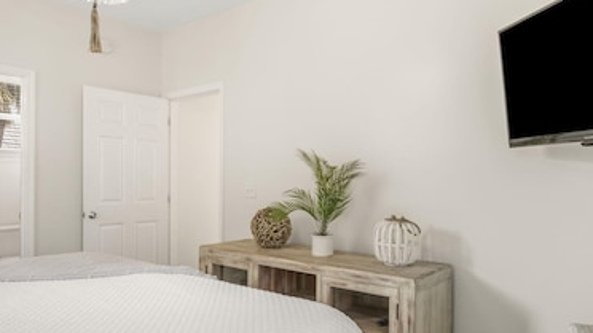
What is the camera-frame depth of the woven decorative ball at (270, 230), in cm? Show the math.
Edges: (270, 206), (270, 249)
Physical span across the line of sight ≈ 28.6 cm
Span in pixels = 249 − 206 = 43 px
Focal length ≈ 450 px
Distance from the camera = focal length × physical span / span in pixels = 450 × 28.6 / 43 = 299.3 cm
